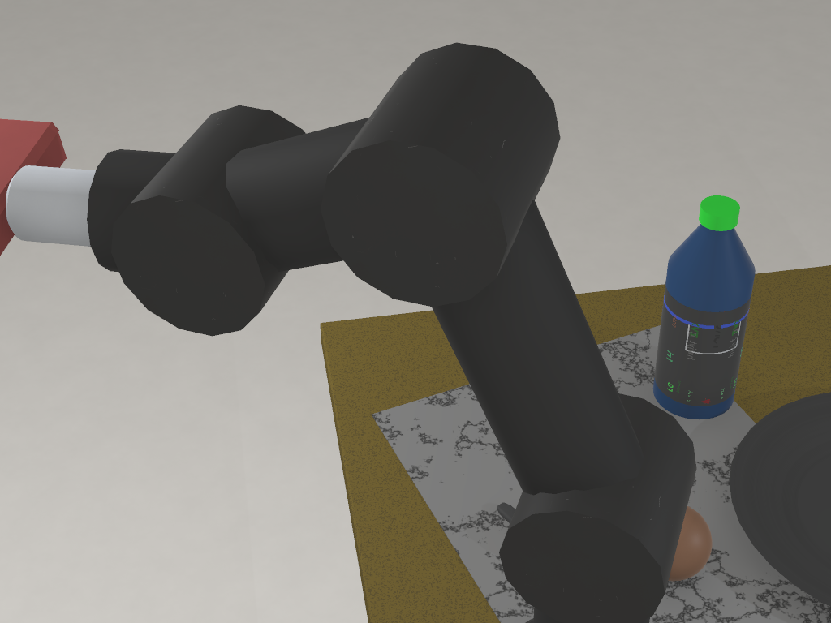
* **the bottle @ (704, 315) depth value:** 42.2 in
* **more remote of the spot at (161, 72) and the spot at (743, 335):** the spot at (161, 72)
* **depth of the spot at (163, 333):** 107.2 in
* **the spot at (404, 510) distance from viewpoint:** 41.9 in
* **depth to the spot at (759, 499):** 41.2 in
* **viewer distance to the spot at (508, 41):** 145.4 in
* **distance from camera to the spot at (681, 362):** 43.7 in
